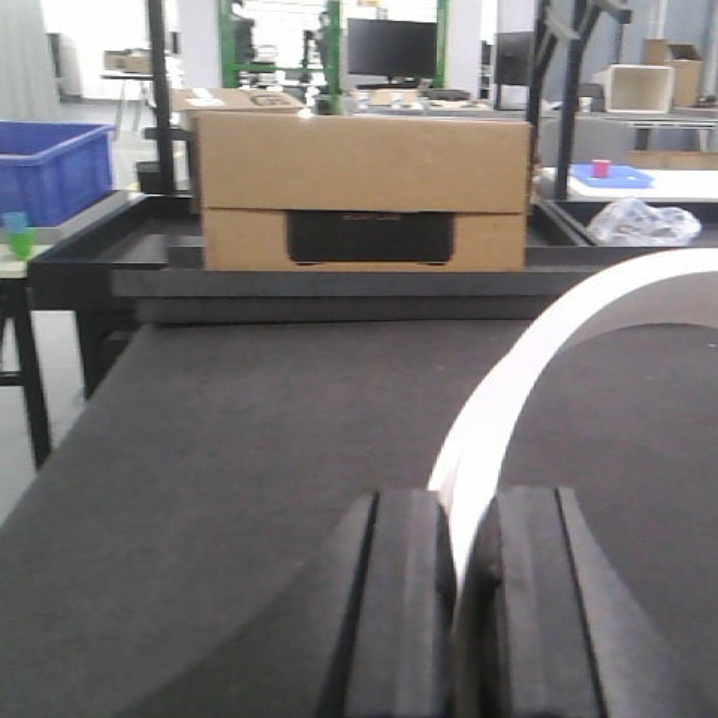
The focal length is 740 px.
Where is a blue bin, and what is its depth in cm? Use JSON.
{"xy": [44, 168], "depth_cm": 155.3}
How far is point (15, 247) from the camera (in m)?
1.448
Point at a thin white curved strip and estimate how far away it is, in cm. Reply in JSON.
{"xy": [709, 292], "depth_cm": 16.6}
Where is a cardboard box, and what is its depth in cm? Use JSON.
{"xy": [367, 186], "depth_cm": 104.1}
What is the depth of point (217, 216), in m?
1.030
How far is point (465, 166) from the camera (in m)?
1.050
